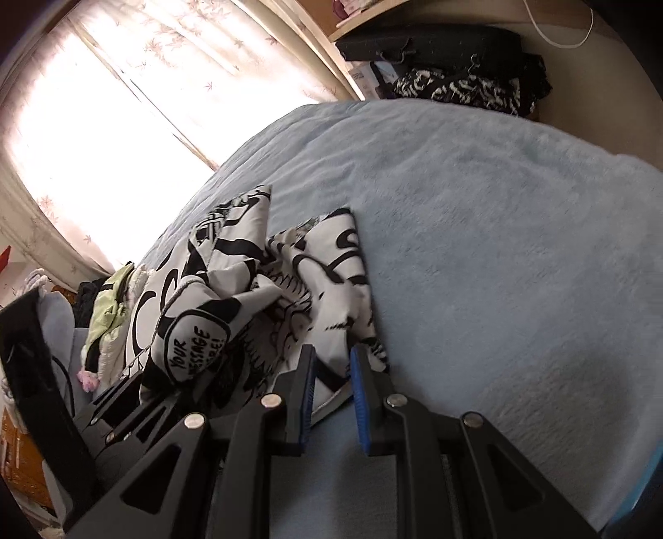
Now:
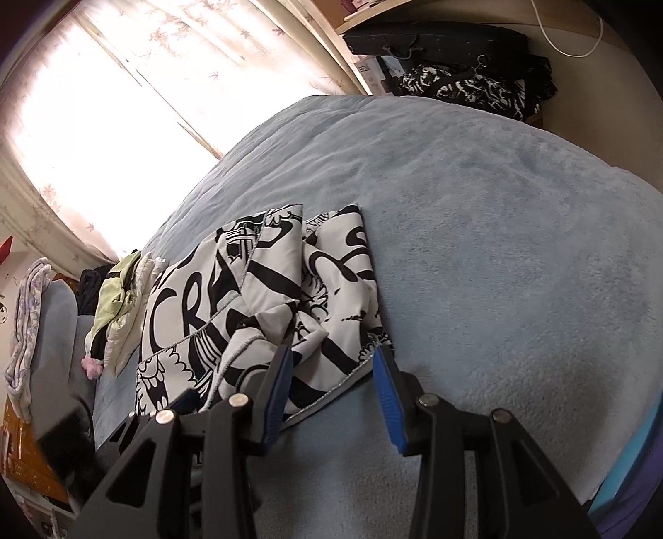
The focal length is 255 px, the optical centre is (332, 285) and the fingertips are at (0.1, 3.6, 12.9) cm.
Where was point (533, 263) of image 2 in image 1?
[547, 256]
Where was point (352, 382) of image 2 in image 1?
[340, 400]
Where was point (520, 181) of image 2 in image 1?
[523, 172]
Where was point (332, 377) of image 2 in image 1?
[318, 394]
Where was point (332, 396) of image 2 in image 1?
[320, 415]
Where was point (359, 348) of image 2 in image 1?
[346, 362]
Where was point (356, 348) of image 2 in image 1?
[343, 361]
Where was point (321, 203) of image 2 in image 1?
[313, 208]
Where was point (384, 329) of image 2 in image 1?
[378, 340]
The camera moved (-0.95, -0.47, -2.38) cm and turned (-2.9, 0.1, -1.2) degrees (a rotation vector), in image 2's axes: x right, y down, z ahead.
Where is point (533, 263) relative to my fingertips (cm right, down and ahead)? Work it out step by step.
Match in image 1: (547, 256)
Lens distortion: too large to triangulate
Depth ≈ 13.6 cm
Right of the camera ≈ 14.0 cm
Down from the camera ≈ -1.5 cm
From the fingertips = (right, down, depth) − fingertips = (14.0, -1.5, 13.6) − (0.1, 3.6, 12.9) = (13.9, -5.1, 0.7) cm
Between the fingers? no
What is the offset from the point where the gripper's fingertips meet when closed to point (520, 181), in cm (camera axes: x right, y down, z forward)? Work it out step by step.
Match in image 1: (523, 172)
Lens distortion: too large to triangulate
Depth ≈ 17.5 cm
Right of the camera ≈ 17.6 cm
Down from the camera ≈ -9.7 cm
From the fingertips = (right, down, depth) − fingertips = (17.6, -9.7, 17.5) − (0.1, 3.6, 12.9) = (17.5, -13.3, 4.6) cm
Between the fingers? no
